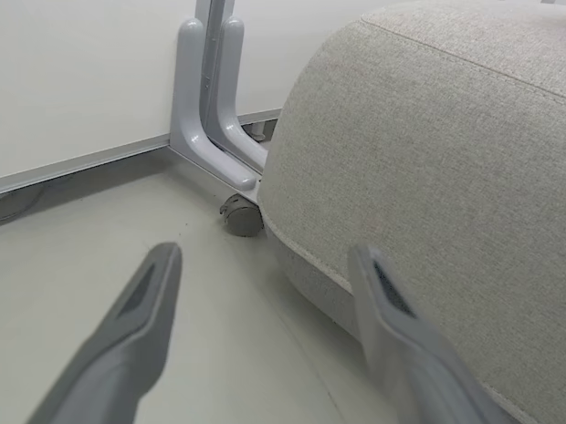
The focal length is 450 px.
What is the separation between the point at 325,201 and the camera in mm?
404

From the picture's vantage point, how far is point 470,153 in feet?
1.019

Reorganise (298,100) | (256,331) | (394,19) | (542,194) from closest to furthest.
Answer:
(542,194) → (394,19) → (298,100) → (256,331)

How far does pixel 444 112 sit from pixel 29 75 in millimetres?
409

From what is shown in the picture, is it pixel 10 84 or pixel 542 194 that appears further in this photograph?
pixel 10 84

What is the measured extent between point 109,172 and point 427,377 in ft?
2.232

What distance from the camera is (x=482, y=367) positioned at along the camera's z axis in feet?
1.133

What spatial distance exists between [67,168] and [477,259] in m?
0.481

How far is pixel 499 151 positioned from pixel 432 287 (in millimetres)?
117

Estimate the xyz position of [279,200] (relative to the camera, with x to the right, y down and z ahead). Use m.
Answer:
(-0.002, -0.012, 0.451)

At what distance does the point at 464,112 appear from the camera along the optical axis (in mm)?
313

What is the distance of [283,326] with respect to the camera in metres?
0.519

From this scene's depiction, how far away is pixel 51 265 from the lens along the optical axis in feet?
1.679

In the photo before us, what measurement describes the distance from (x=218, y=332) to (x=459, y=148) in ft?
1.049

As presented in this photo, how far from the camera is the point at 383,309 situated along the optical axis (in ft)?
0.262

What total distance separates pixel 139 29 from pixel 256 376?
42.1 cm

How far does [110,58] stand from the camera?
1.726 feet

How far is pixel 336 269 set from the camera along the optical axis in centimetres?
41.9

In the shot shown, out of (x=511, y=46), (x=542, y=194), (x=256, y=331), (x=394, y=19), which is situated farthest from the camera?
(x=256, y=331)

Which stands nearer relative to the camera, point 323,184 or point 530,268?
point 530,268

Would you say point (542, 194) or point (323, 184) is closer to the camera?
point (542, 194)

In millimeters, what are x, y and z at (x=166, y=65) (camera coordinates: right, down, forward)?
(-152, -194, 593)

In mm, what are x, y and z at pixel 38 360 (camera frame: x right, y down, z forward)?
(-233, 143, 419)
